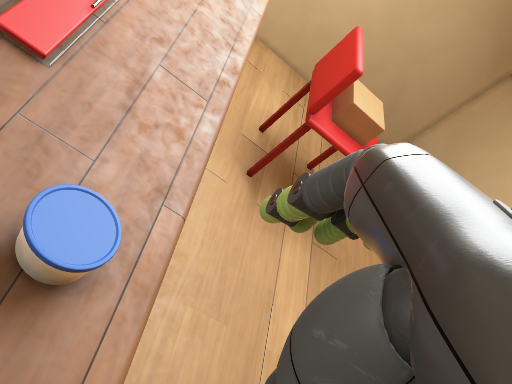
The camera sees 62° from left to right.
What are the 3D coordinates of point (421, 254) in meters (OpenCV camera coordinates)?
(0.036, 0.013, 0.092)

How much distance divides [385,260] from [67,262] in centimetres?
43.2

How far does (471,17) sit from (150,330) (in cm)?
245.6

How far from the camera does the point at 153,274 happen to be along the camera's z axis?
23.86 inches

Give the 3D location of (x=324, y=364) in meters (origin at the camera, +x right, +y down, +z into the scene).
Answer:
(0.016, 0.040, 0.099)

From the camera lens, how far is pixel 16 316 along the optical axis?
47.1cm

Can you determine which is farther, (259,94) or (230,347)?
(259,94)

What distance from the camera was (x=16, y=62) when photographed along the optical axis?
633 millimetres

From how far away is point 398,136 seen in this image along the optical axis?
3.170 metres

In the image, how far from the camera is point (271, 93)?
2.588m

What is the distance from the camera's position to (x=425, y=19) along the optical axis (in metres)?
2.565

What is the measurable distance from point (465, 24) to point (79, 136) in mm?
2597

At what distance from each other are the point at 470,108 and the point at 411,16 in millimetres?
748

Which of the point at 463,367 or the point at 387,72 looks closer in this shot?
the point at 463,367

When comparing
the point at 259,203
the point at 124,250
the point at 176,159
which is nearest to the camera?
the point at 124,250

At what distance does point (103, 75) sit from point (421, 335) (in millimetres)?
749

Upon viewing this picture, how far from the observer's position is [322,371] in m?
0.099

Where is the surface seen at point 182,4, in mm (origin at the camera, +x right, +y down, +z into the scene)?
(-173, -441, 1007)

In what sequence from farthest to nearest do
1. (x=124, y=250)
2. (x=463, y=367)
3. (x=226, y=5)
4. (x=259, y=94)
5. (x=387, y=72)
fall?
1. (x=387, y=72)
2. (x=259, y=94)
3. (x=226, y=5)
4. (x=124, y=250)
5. (x=463, y=367)

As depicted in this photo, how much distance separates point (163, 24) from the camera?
919mm

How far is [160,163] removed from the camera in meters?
0.718

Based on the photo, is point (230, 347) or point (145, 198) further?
point (230, 347)

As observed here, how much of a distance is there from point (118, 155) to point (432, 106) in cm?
274.9
